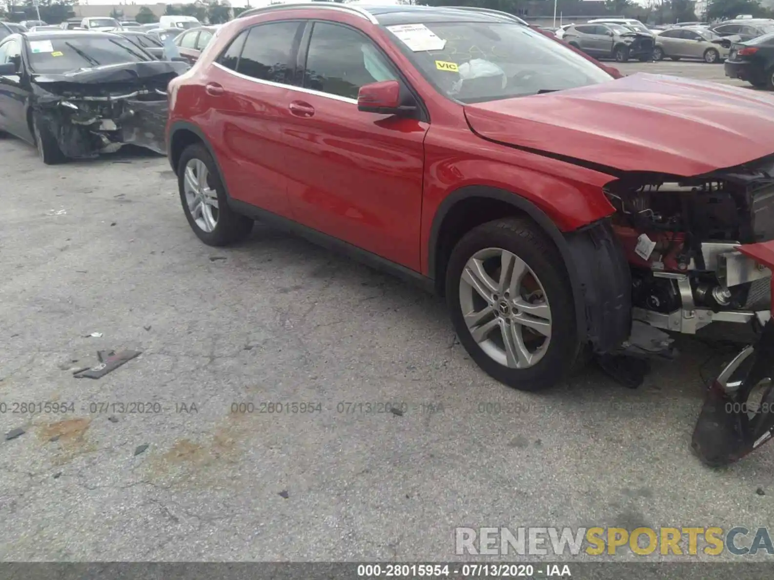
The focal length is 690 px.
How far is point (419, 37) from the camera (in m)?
3.863
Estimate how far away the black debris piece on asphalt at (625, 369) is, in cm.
332.0
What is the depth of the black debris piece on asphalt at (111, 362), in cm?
369.9
